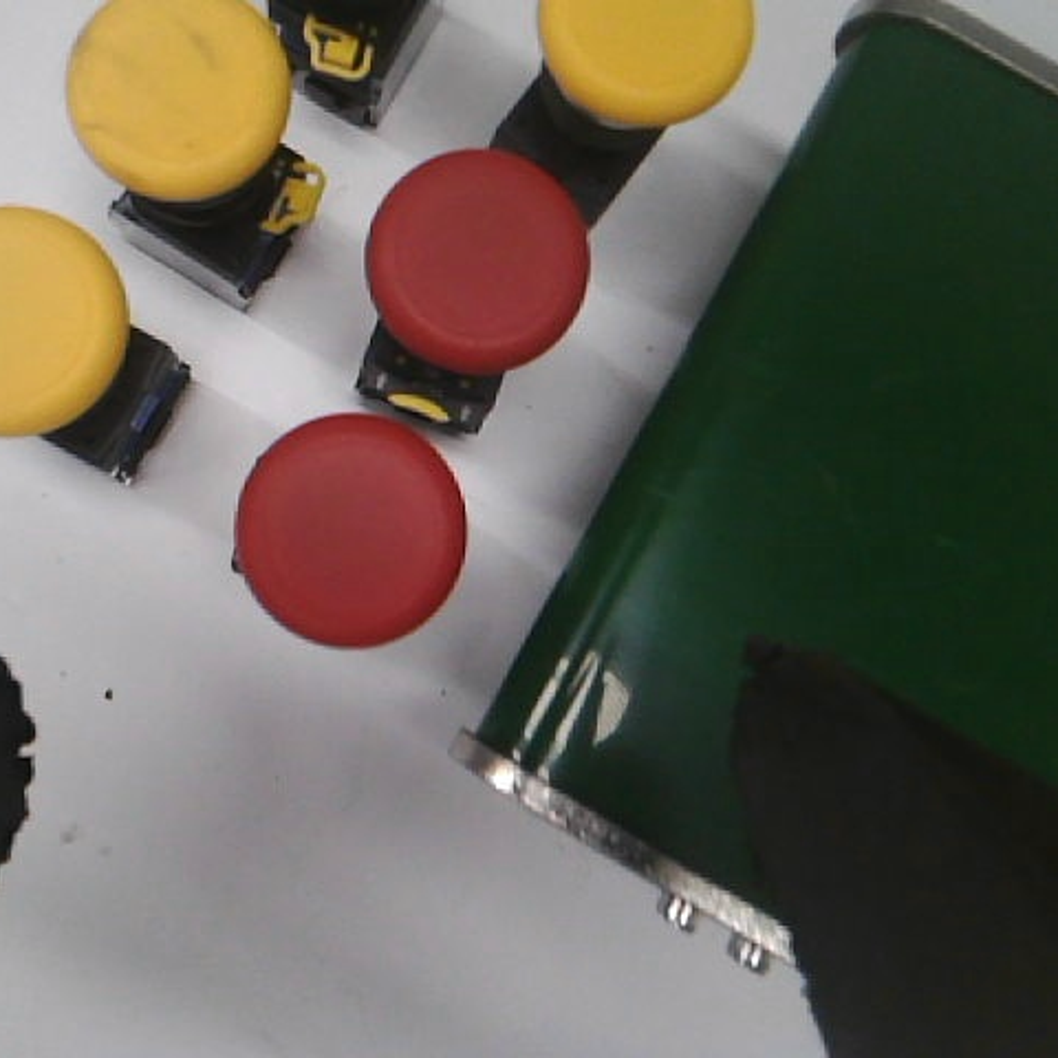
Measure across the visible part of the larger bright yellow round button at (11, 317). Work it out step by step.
Physical size ~ 3.8 cm
Edges: (11, 208), (11, 435)
Size in the image = 435 - 208 = 227 px
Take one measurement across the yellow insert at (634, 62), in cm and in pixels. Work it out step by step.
Physical size ~ 3.4 cm
Edges: (547, 62), (746, 62)
Size in the image = 746 - 547 = 199 px
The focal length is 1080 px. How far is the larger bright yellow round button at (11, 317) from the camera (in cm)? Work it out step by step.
Distance from the camera = focal length * physical size / size in the image = 1080 * 3.8 / 227 = 18.1 cm
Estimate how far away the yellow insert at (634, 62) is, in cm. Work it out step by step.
Distance from the camera = focal length * physical size / size in the image = 1080 * 3.4 / 199 = 18.5 cm
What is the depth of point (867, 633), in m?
0.183
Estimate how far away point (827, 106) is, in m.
0.201
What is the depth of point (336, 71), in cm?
22.6
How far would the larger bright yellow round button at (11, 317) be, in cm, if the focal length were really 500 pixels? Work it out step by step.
Distance from the camera = focal length * physical size / size in the image = 500 * 3.8 / 227 = 8.4 cm
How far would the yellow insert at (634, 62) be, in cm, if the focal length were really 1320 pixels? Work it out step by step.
Distance from the camera = focal length * physical size / size in the image = 1320 * 3.4 / 199 = 22.6 cm
